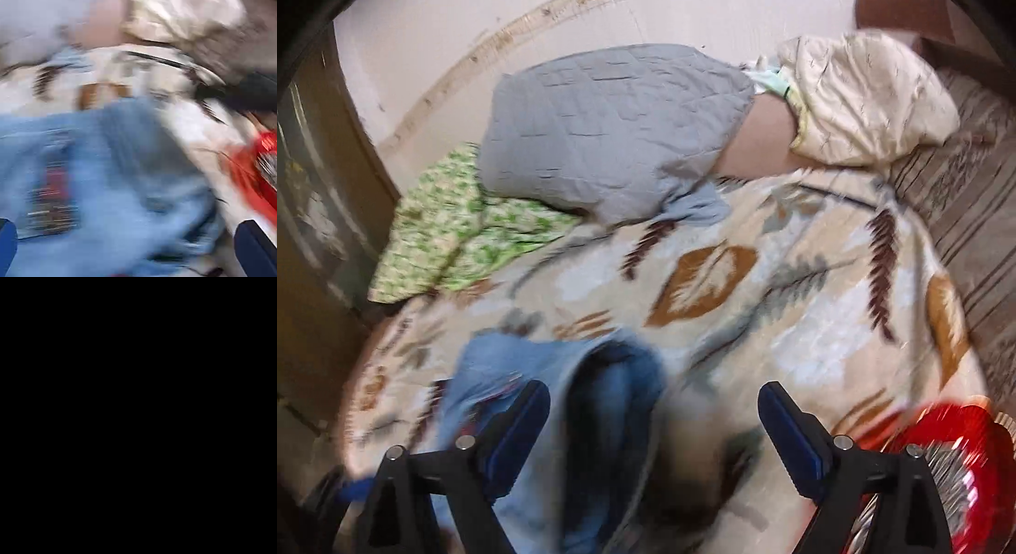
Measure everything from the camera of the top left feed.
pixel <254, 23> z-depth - 66cm
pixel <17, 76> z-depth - 47cm
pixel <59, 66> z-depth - 54cm
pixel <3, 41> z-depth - 44cm
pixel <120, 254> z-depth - 18cm
